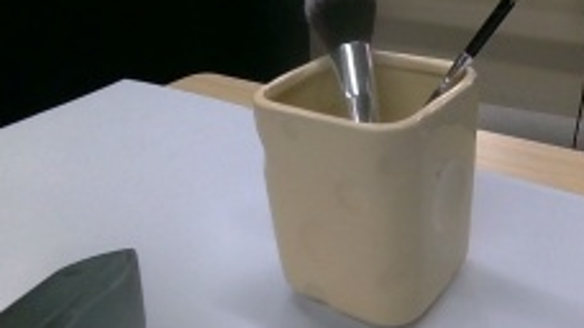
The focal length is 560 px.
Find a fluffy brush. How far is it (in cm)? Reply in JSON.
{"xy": [339, 32], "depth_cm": 26.4}
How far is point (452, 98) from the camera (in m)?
0.226
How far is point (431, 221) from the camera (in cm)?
24.2
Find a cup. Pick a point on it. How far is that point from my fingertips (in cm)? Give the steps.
Where the fingertips would meet: at (401, 264), depth ~ 11.2 cm
Cup: at (372, 198), depth ~ 22.2 cm
Ahead = object depth - fingertip depth = 22.2 - 11.2 = 11.0 cm
Right of the fingertips ~ -0.3 cm
Down from the fingertips ~ -2.0 cm
Straight-line distance = sqrt(ahead**2 + right**2 + down**2) = sqrt(11.0**2 + (-0.3)**2 + (-2.0)**2) = 11.2 cm
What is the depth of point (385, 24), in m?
1.590
